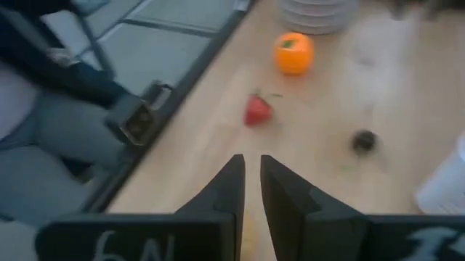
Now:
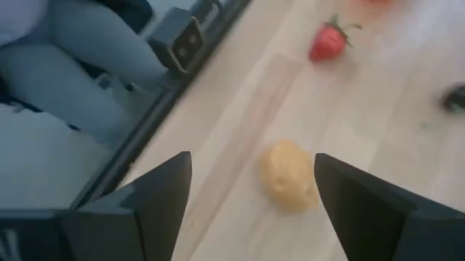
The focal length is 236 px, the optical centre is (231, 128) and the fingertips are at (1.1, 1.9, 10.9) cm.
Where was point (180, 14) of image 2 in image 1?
[131, 98]
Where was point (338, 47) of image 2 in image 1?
[264, 112]
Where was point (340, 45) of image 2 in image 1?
[265, 111]
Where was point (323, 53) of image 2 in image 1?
[253, 118]
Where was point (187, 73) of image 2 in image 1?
[141, 145]
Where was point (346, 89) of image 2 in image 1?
[277, 144]
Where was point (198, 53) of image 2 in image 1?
[150, 128]
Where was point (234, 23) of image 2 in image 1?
[183, 101]
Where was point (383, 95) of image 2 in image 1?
[306, 146]
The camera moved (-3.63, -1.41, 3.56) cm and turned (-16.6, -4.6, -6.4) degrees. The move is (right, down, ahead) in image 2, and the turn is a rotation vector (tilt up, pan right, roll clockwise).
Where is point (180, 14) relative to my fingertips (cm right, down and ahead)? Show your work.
Match in image 1: (131, 98)
Lens distortion: small
With the camera's turn undone = (131, 98) rotated by (16.6, 4.6, 6.4) degrees = (153, 15)
Shift in x = 153 - 180 = -27 px
Pixels from centre = 153 - 231 = -78 px
Depth = (focal length · move right - pixels from centre · move ahead) / shift = (236 · (-3.63) - (-78) · 3.56) / (-27) = (-856.68 - (-277.68)) / (-27) = -579 / (-27) = 21.4 cm
Right of the camera ≈ -4.7 cm
Down from the camera ≈ -10.5 cm
From the fingertips = (right, down, depth) - fingertips = (-4.7, -10.5, 21.4) - (1.1, 1.9, 10.9) = (-5.8, -12.4, 10.5) cm
Would the fingertips close on that exact spot? no
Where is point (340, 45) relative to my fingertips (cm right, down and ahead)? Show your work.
Match in image 1: (265, 111)
Lens distortion: small
With the camera's turn undone = (265, 111) rotated by (16.6, 4.6, 6.4) degrees = (293, 43)
Shift in x = 293 - 340 = -47 px
Pixels from centre = 293 - 231 = 62 px
Depth = (focal length · move right - pixels from centre · move ahead) / shift = (236 · (-3.63) - 62 · 3.56) / (-47) = (-856.68 - 220.72) / (-47) = -1077.4 / (-47) = 22.9 cm
Right of the camera ≈ 10.7 cm
Down from the camera ≈ -8.3 cm
From the fingertips = (right, down, depth) - fingertips = (10.7, -8.3, 22.9) - (1.1, 1.9, 10.9) = (9.6, -10.2, 12.0) cm
Would the fingertips close on that exact spot? no
